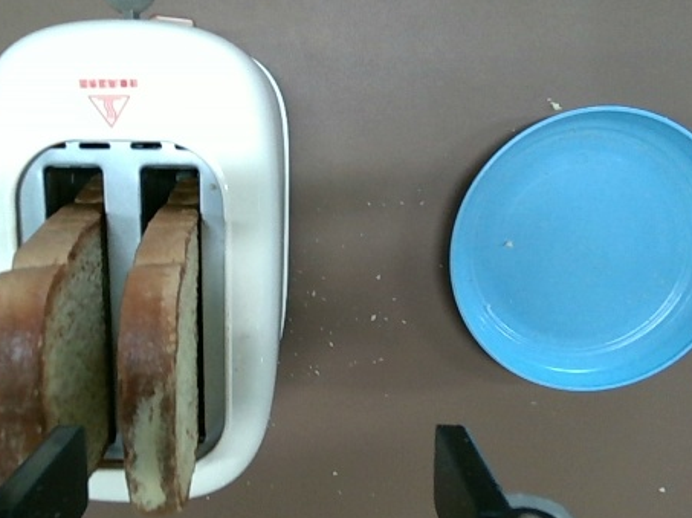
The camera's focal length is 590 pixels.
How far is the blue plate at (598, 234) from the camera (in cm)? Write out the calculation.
Real span ≈ 19.7 cm
Edges: (596, 107), (596, 388)
Span in pixels = 388 - 107 = 281 px
Distance from the camera = focal length * real span / span in pixels = 590 * 19.7 / 281 = 41.4 cm
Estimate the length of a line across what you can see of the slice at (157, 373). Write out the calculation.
Real span ≈ 11.4 cm
Edges: (156, 512), (159, 210)
Span in pixels = sqrt((159 - 156)^2 + (512 - 210)^2) = 302 px
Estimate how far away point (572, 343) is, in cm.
42.7
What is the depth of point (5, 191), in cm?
25.0
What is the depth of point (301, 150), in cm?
40.9
